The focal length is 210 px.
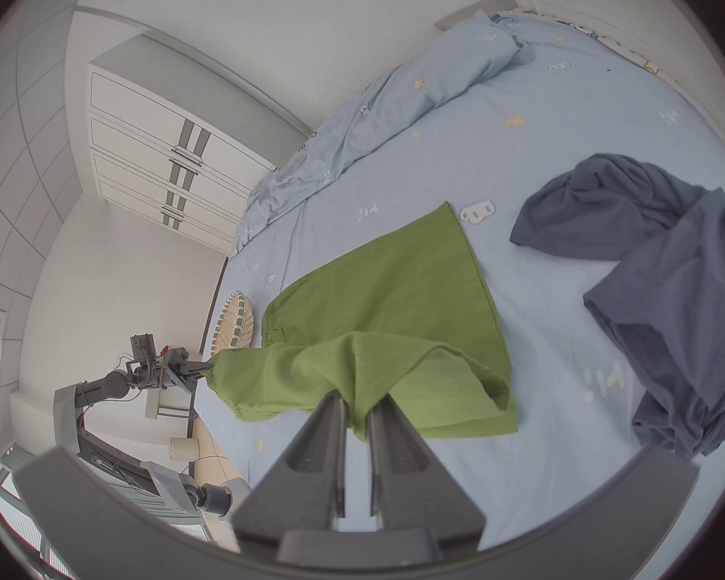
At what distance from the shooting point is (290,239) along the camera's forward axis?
65.3cm

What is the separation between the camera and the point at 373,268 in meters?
0.35

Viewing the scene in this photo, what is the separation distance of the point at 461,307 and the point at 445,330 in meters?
0.03

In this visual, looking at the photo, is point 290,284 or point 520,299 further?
point 290,284

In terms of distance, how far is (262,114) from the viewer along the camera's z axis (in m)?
1.13

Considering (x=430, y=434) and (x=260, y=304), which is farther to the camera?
(x=260, y=304)

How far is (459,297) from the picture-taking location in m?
0.25

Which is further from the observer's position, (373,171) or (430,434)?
(373,171)

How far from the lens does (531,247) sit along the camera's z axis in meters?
0.21

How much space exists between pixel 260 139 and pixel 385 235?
1324 millimetres

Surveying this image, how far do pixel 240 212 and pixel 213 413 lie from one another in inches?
60.77

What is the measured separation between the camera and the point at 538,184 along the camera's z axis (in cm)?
21.9

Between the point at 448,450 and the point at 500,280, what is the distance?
20.4 cm

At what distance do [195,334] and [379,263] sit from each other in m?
3.45

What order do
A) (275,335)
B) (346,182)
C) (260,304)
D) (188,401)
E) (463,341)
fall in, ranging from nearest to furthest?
(463,341)
(275,335)
(346,182)
(260,304)
(188,401)

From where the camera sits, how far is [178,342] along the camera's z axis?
7.853 ft

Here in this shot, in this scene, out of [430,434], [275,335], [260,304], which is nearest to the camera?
[430,434]

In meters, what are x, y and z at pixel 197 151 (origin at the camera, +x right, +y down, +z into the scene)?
(-1.055, -0.889, 0.982)

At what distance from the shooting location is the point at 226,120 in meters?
0.92

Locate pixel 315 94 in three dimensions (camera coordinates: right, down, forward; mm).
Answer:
(-305, -1339, 1109)

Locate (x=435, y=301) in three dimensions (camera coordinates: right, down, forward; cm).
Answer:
(9.5, 1.5, 27.2)

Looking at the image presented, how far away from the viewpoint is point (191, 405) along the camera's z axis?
253.9 centimetres

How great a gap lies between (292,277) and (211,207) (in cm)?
159.4
